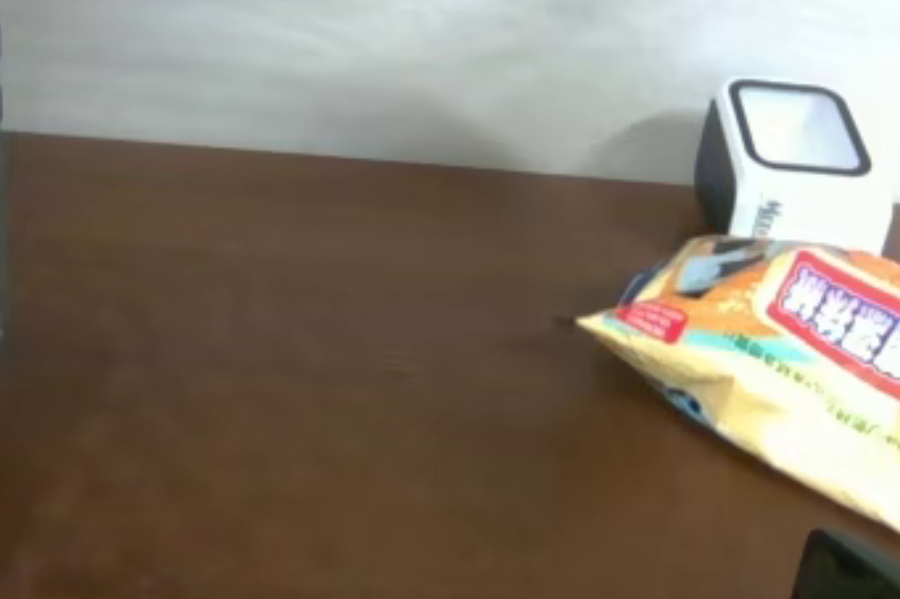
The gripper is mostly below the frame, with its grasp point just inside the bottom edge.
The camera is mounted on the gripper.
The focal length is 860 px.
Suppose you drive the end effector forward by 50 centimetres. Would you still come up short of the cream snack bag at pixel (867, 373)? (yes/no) No.
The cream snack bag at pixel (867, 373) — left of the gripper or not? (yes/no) No.
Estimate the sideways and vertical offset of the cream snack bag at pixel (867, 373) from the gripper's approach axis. Right: 20.1 centimetres and down: 11.8 centimetres.
